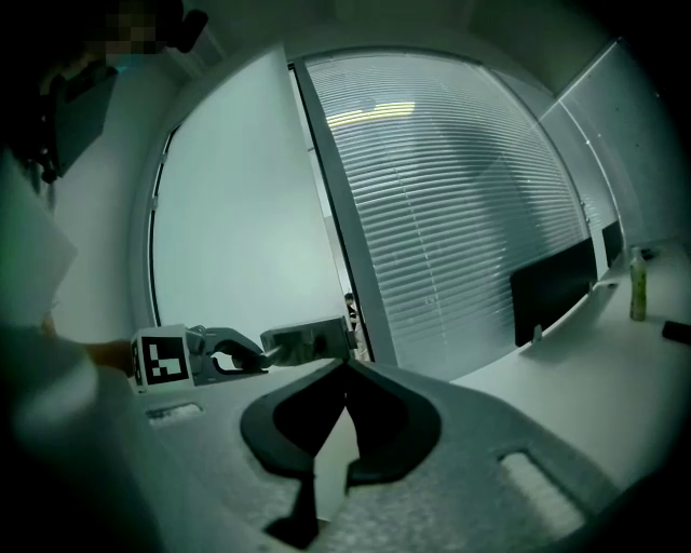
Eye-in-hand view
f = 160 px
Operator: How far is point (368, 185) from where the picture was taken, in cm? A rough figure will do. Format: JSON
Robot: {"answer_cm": 42}
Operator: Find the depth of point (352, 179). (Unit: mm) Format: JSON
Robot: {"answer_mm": 424}
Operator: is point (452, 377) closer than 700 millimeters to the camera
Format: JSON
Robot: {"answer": true}
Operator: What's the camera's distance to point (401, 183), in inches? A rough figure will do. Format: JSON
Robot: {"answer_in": 16}
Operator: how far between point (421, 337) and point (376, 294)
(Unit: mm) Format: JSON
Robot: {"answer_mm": 172}
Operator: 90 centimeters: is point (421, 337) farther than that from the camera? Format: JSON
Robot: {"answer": false}
